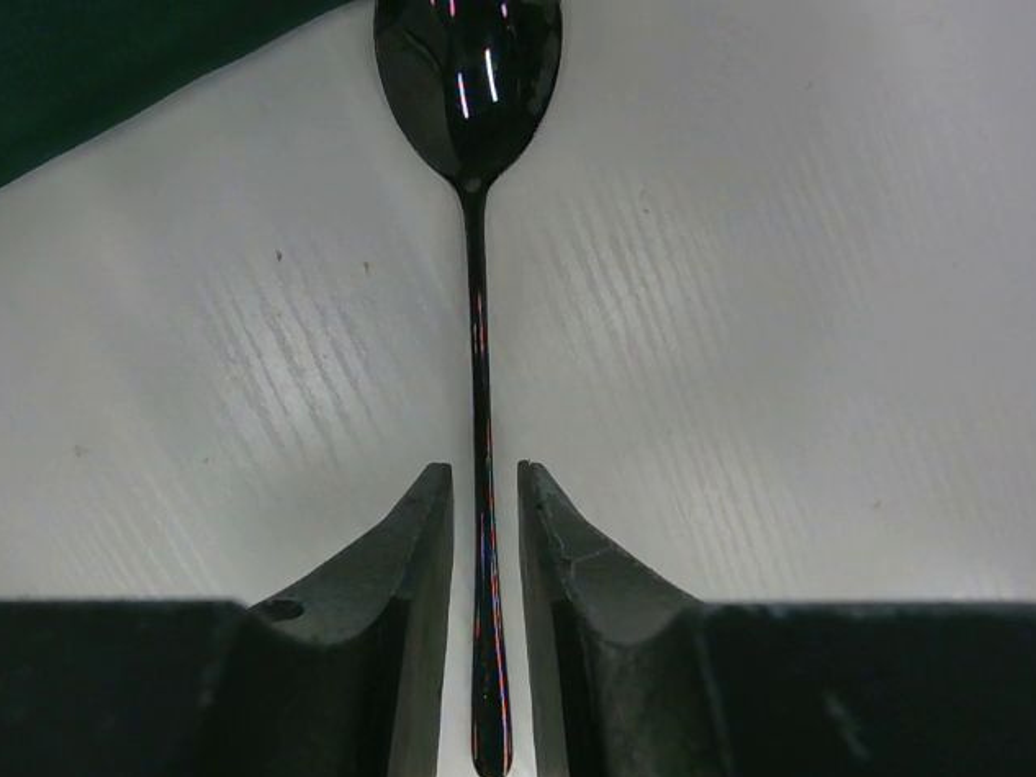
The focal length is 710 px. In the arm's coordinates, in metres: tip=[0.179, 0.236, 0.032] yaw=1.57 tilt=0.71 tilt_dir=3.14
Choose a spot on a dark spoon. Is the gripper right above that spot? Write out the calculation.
Dark spoon: at (467, 53)
Spot straight below the gripper: (484, 442)
Error right in the picture ≈ -0.003 m
Error up in the picture ≈ 0.086 m
Picture right, in the arm's axes = (cos(yaw), sin(yaw)) = (cos(1.57), sin(1.57)) = (0.001, 1.000)
Picture up, in the arm's axes = (-sin(yaw), cos(yaw)) = (-1.000, 0.001)
Move = error right × picture right + error up × picture up = -0.003 × (0.001, 1.000) + 0.086 × (-1.000, 0.001) = (-0.086, -0.003) m
New position = tip + move = (0.179, 0.236) + (-0.086, -0.003) = (0.093, 0.233) m
Length of the move = √((-0.086)² + (-0.003)²) = 0.086 m
Lined up (within 0.02 m)? 0.086 ≥ 0.02, so no
